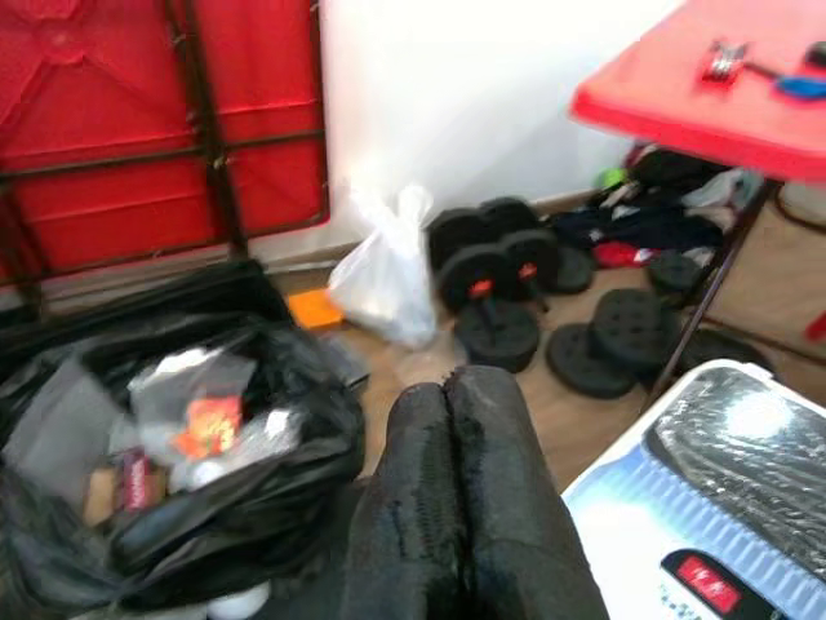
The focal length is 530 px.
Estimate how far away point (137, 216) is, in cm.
101.5
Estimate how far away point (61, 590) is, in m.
0.582
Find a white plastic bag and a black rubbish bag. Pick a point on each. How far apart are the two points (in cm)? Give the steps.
White plastic bag: at (380, 284), depth ~ 116.8 cm
Black rubbish bag: at (251, 528), depth ~ 68.2 cm
Difference across the image ~ 36.7 cm
Depth difference = 116.8 - 68.2 = 48.6 cm
Distance = sqrt(difference across the image**2 + depth difference**2) = sqrt(36.7**2 + 48.6**2) = 60.9 cm
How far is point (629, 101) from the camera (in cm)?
52.8
